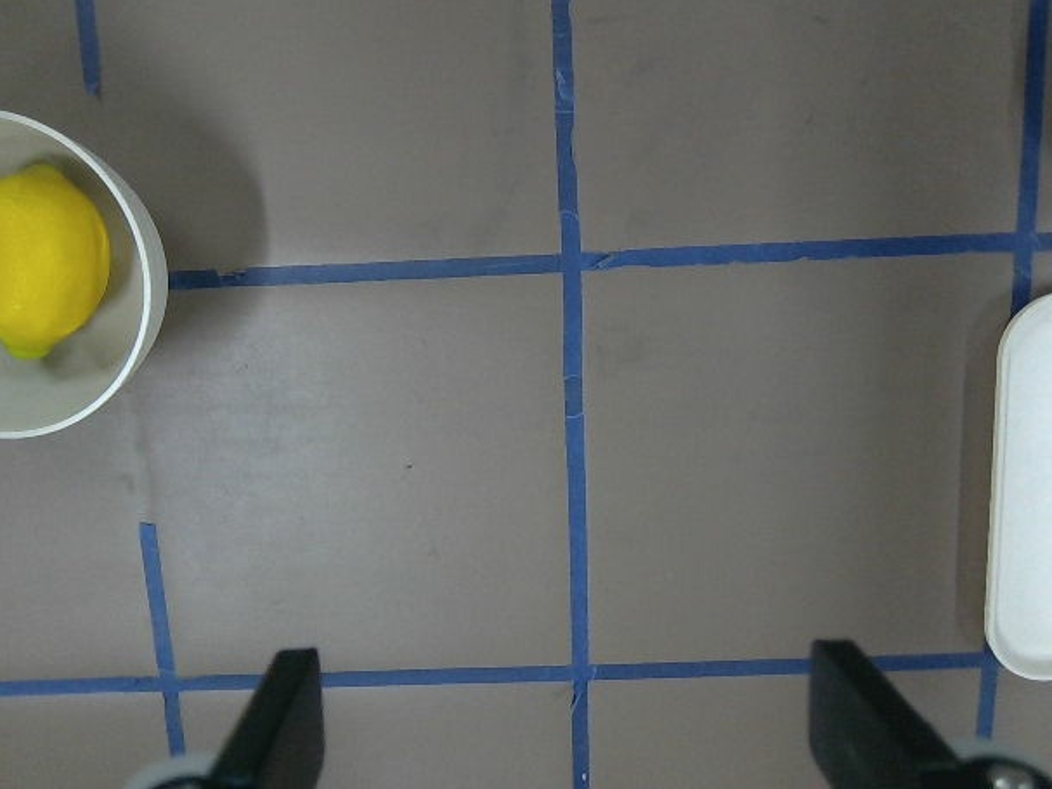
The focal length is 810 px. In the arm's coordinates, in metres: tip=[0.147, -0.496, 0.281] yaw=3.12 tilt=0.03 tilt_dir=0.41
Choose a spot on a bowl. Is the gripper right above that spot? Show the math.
Bowl: pixel (49, 410)
Where the gripper would land: (538, 414)
Error right in the image ≈ -0.238 m
Error up in the image ≈ 0.016 m
Image right, in the arm's axes = (cos(yaw), sin(yaw)) = (cos(3.12), sin(3.12)) = (-1.000, 0.022)
Image up, in the arm's axes = (-sin(yaw), cos(yaw)) = (-0.022, -1.000)
Move = error right × image right + error up × image up = -0.238 × (-1.000, 0.022) + 0.016 × (-0.022, -1.000) = (0.238, -0.021) m
Goal = tip + move = (0.147, -0.496) + (0.238, -0.021) = (0.385, -0.517) m
Length of the move = √(0.238² + (-0.021)²) = 0.239 m
Lined up (within 0.02 m)? 0.239 ≥ 0.02, so no
